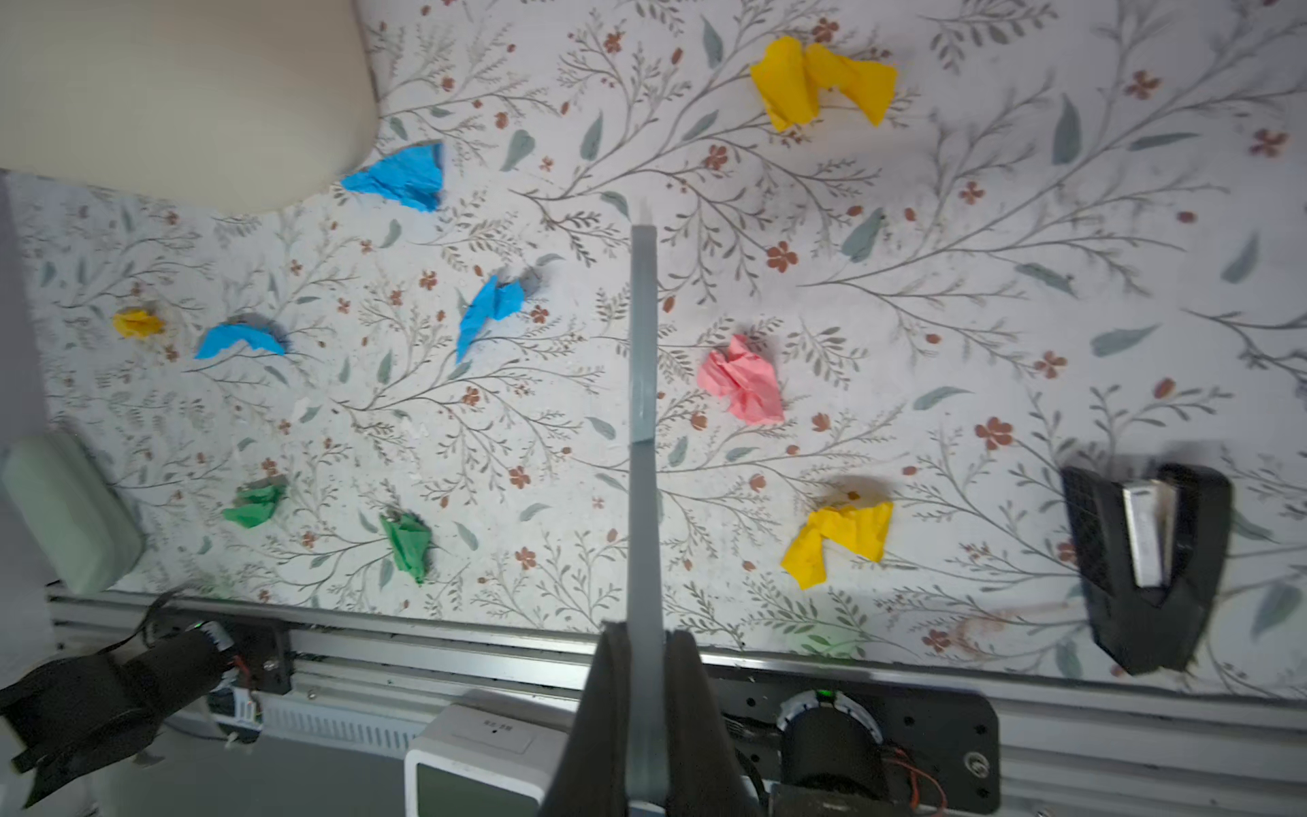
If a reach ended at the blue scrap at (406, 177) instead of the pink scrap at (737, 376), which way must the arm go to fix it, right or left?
right
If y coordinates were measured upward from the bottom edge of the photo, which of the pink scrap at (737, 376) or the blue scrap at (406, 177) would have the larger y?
the blue scrap
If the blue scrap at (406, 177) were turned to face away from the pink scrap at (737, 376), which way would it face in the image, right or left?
left
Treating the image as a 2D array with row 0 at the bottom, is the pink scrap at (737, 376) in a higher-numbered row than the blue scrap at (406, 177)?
no
